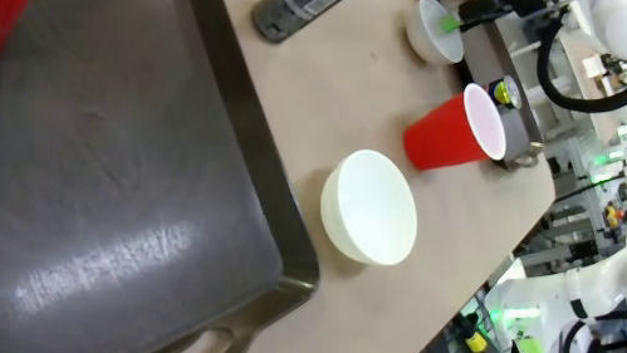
- Tell me the move, in the camera's own directions (left/right, up/down, forward/back), that brings the bowl at (367, 201) to where the red cup at (460, 132) is.
- Right by 4 in, up by 3 in and forward by 4 in
- Is the red cup too wide to fit in a gripper that opens to 8 in? Yes or no?
- No
- left or right: which way does the tray at (136, 226) go to reach the bowl at (367, 201)?
- Right
- which direction in depth does the red cup travel to get to the tray at (136, 226): farther from the camera or closer to it?
- Closer
- Tell me if the red cup is up or down from the tray at (136, 226) in this photo.
- Up
